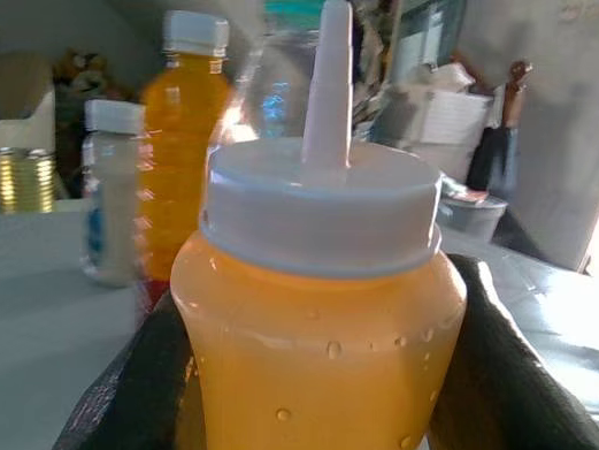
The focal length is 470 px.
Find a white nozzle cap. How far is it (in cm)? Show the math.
Location: (122, 117)
Edges: (112, 131), (115, 102)
Apparent span = sqrt((115 - 112)^2 + (131 - 102)^2) = 29 px
Real span: about 2.0 cm
Depth = focal length * real span / apparent span = 470 * 2.0 / 29 = 32.4 cm
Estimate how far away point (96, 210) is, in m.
0.33
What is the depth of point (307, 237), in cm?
5.9
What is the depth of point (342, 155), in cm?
6.5
